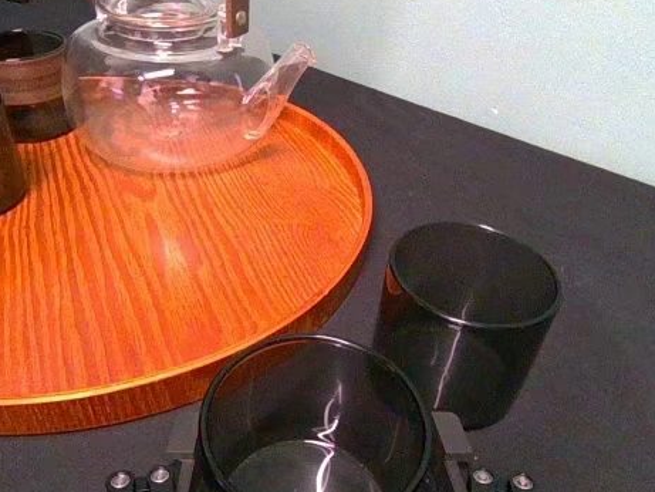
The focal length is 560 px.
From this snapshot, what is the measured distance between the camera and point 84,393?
0.201m

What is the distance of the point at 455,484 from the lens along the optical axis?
0.503 feet

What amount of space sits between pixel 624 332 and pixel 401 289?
0.464 ft

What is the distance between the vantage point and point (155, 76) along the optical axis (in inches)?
12.97

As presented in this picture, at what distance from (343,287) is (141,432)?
11.8 centimetres

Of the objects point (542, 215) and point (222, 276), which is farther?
point (542, 215)

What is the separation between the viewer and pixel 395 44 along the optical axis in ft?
1.654

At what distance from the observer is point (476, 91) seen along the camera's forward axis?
475 mm

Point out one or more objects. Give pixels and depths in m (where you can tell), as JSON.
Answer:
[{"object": "dark smoked glass", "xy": [316, 431]}, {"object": "round orange-brown tray", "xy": [125, 297], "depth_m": 0.269}, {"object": "clear glass teapot", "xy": [168, 88]}]

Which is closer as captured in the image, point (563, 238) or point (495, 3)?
point (563, 238)

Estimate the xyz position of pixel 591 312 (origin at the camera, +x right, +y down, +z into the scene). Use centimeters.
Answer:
(13.5, 3.4, 29.2)

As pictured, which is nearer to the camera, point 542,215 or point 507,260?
point 507,260

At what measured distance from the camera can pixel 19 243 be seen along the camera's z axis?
0.967ft

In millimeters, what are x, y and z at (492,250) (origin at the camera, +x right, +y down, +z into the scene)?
(72, 2, 248)

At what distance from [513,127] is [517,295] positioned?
0.263 meters

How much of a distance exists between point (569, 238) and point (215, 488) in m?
0.272

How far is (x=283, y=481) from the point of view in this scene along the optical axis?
18.9cm

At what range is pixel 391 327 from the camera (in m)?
0.223
